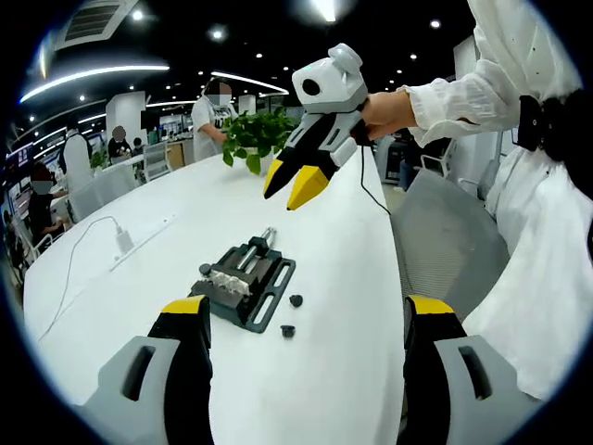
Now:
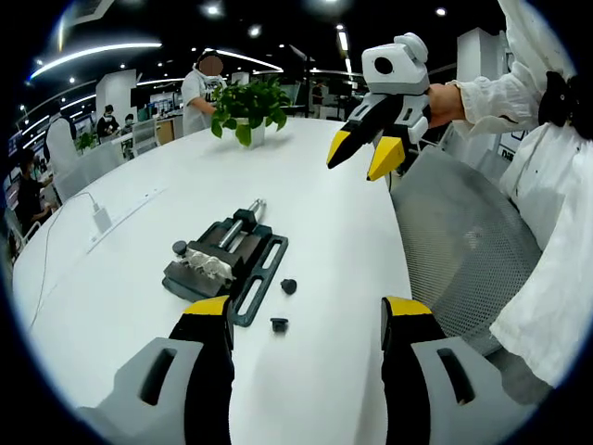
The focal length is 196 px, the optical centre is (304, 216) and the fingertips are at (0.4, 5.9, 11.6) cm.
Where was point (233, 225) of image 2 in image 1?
[248, 250]
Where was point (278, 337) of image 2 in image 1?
[287, 342]
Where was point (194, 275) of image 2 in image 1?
[217, 292]
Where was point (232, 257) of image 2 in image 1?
[248, 277]
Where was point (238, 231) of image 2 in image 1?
[253, 255]
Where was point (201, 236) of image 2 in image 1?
[220, 259]
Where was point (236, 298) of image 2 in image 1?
[252, 310]
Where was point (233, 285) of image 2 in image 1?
[250, 299]
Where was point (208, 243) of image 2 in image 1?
[228, 265]
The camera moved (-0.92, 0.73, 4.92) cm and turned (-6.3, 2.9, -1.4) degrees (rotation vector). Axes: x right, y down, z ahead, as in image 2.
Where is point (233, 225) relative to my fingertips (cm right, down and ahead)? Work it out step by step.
In image 1: (248, 250)
Lens distortion: small
With the camera's turn undone = (248, 250) rotated by (6.3, -2.9, 1.4) degrees = (237, 227)
Disparity in x = 237 - 233 = 4 px, too small to triangulate
Depth by eye ~ 26.9 cm
Right of the camera ~ -10.2 cm
Down from the camera ~ 1.4 cm
From the fingertips = (right, down, depth) - fingertips = (-10.2, 1.4, 26.9) - (0.4, 5.9, 11.6) = (-10.6, -4.5, 15.3) cm
Would the fingertips close on that exact spot? no
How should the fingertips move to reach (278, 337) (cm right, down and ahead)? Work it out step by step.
In image 1: (287, 342)
Lens distortion: too large to triangulate
Depth by eye ~ 17.2 cm
Right of the camera ~ -2.7 cm
Down from the camera ~ 12.5 cm
From the fingertips = (right, down, depth) - fingertips = (-2.7, 12.5, 17.2) - (0.4, 5.9, 11.6) = (-3.1, 6.6, 5.6) cm
Would the fingertips close on that exact spot? no
